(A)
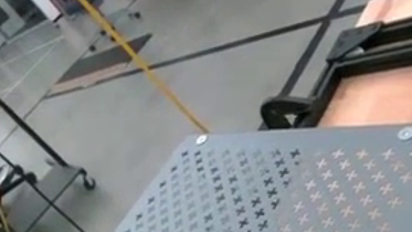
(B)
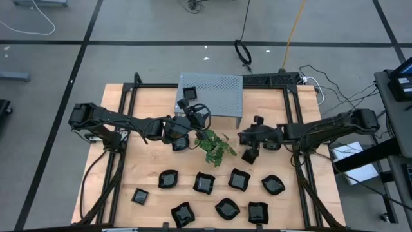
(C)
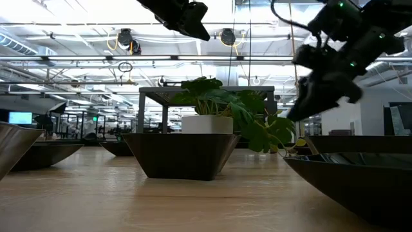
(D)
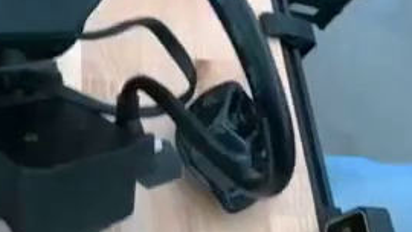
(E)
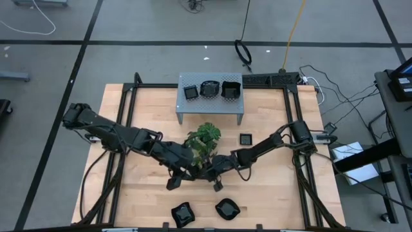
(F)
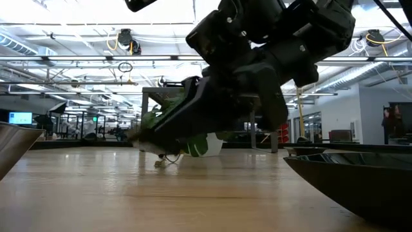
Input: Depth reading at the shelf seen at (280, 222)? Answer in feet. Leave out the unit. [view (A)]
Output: 0.9
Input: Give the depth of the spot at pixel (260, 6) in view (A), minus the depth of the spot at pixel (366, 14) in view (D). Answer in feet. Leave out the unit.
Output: 5.0
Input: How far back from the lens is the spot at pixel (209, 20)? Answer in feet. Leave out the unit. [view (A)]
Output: 12.8
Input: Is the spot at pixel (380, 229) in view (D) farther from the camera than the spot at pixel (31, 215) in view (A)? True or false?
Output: false
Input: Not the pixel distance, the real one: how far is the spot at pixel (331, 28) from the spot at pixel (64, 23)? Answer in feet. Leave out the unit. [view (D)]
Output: 6.0
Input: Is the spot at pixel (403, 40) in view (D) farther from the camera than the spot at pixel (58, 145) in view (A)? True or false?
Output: false
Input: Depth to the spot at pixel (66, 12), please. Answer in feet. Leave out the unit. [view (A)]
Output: 18.6
